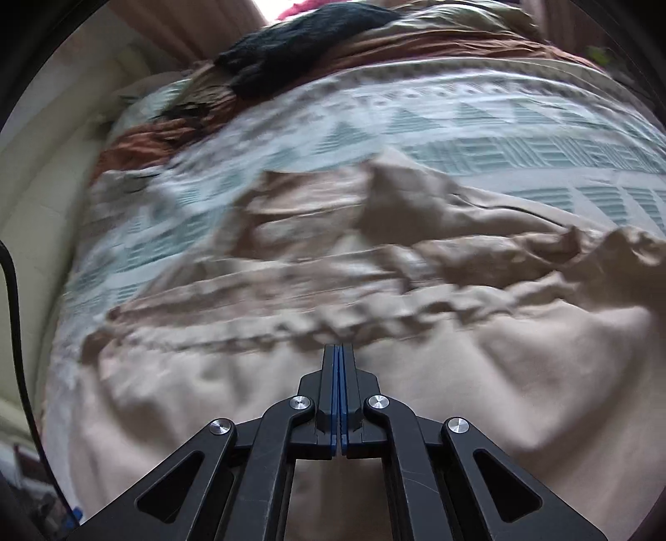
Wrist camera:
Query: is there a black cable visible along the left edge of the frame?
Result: Yes, a black cable runs down the left edge.
Query: How much depth separates the spot at (518,436) from the spot at (371,72)? Give it in inches. Digits only.
Result: 9.7
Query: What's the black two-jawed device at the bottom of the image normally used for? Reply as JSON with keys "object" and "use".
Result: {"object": "robot gripper", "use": "grasping and holding objects"}
Query: depth from camera for the spot at (374,120)
Give it in inches. Digits only.
Result: 9.9
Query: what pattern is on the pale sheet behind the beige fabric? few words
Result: green striped triangles and bands
Query: Looking at this photo, what's the depth of the spot at (193,445)? Give it in inches. Digits only.
Result: 2.1
Query: Depth reading at the beige garment seen at (478,395)? Give it in inches. Digits only.
Result: 3.3
